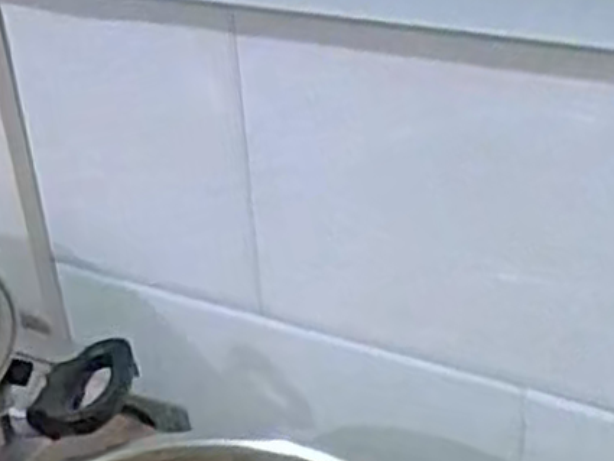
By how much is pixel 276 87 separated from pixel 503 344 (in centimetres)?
25.2

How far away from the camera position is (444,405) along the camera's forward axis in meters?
0.814

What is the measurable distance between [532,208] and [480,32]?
14.0 centimetres

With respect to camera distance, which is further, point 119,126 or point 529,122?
point 119,126

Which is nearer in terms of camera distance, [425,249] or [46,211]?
[425,249]

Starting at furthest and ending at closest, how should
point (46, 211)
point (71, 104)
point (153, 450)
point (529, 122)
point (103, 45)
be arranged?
point (46, 211)
point (71, 104)
point (103, 45)
point (153, 450)
point (529, 122)

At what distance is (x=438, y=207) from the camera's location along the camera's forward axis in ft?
2.403

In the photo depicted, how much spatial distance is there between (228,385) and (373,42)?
0.396 m

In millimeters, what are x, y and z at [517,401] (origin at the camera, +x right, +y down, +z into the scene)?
(159, 129, 775)

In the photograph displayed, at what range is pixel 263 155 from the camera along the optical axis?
81.2 cm

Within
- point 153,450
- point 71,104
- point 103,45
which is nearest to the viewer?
point 153,450

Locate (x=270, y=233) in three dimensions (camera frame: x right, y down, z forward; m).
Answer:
(-0.029, 0.002, 0.843)

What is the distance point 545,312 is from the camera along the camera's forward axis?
2.391 feet

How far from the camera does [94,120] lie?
0.909 meters

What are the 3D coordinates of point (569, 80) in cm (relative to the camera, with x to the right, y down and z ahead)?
(15.5, -8.9, 60.3)

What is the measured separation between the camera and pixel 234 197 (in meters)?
0.856

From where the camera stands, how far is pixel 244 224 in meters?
0.861

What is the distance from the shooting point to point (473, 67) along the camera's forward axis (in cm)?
63.4

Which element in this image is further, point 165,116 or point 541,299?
point 165,116

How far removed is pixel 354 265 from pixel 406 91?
0.175m

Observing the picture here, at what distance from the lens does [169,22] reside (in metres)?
0.751

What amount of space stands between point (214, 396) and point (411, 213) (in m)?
0.310

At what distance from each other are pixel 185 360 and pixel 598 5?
1.752ft
